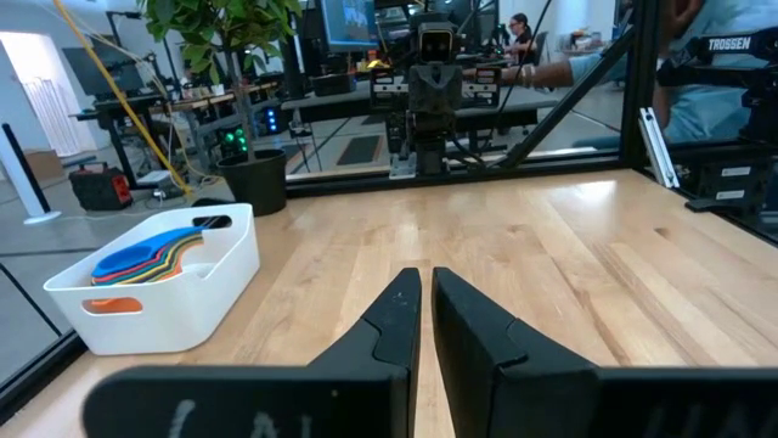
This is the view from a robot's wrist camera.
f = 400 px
> Looking at this photo, what's the depth of the black pot? In centimeters, please.
67.6cm
> how wide the black pot is? In centimeters, please.
9.6cm
> What depth does the camera see the basket at? In centimeters, please.
35.8cm
> how far between the black pot at <255, 178> and the basket at <176, 308>
In centimeters, please.
35.6cm
